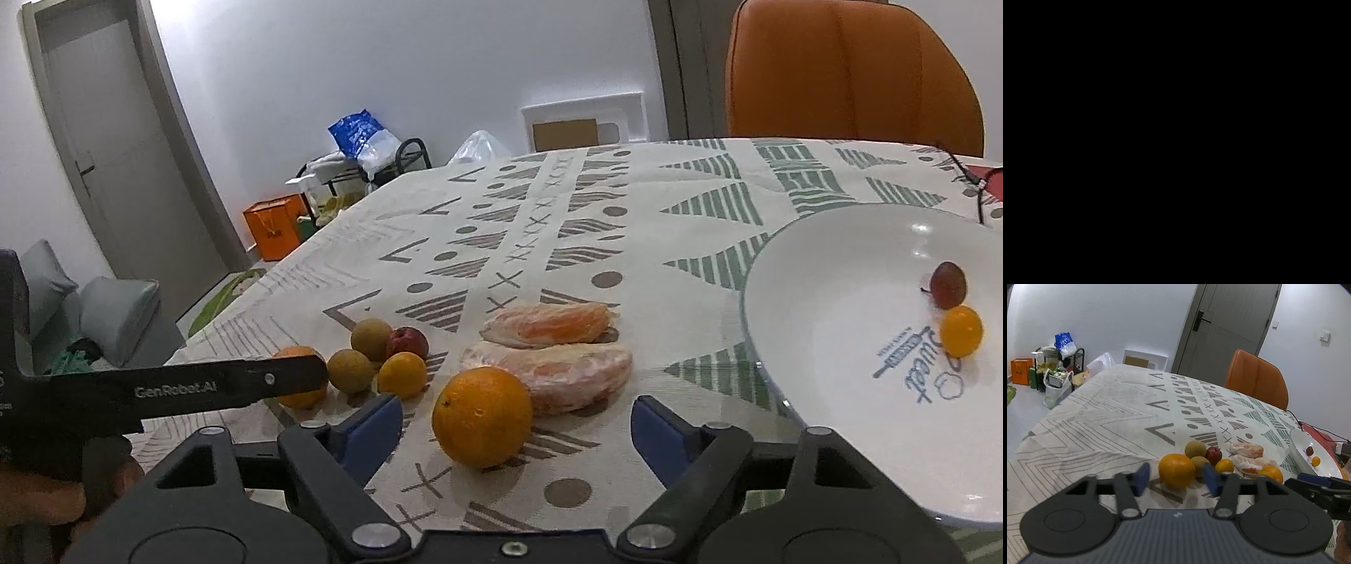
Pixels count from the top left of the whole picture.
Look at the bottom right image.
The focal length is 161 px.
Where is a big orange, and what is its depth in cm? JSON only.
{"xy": [1176, 470], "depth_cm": 15.0}
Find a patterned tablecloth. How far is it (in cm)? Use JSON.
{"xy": [1104, 413], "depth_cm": 22.4}
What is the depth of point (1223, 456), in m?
0.229
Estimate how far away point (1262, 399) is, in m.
0.808
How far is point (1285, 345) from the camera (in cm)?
110.3
